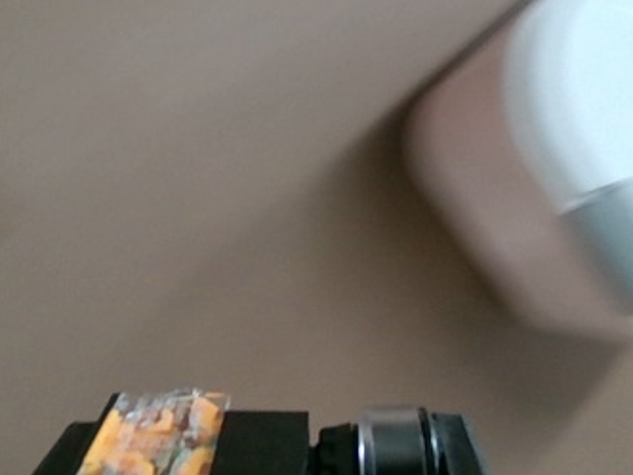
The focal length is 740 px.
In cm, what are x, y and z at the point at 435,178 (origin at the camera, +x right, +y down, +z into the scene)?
(7.4, -3.7, 46.1)

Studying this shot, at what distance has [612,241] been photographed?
0.355 meters

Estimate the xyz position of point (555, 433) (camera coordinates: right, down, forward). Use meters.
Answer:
(0.168, 0.137, 0.534)

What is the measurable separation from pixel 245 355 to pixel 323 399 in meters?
0.057

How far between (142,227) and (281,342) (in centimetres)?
10.7

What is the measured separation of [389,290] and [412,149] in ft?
0.305

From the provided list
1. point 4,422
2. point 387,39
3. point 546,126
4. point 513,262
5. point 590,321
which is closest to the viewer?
point 546,126

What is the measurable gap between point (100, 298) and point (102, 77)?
0.403ft

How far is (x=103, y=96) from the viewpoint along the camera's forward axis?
16.11 inches

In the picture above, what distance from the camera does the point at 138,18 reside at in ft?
1.380

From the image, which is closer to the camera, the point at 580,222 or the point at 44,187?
the point at 580,222

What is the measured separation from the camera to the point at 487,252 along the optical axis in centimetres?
47.9

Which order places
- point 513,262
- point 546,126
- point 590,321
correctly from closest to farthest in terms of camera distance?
point 546,126 → point 590,321 → point 513,262

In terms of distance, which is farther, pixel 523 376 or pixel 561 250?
pixel 523 376

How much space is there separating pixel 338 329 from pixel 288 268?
0.050 m

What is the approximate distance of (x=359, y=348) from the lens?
1.539 feet

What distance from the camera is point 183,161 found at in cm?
42.7

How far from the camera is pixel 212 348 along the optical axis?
0.428 metres

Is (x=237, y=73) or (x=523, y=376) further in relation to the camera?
(x=523, y=376)

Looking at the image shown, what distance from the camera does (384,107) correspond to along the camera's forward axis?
1.608 feet

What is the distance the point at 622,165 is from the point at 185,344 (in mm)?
251

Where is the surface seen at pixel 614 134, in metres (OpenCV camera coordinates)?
(0.148, -0.051, 0.363)

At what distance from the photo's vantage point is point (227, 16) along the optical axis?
1.460ft
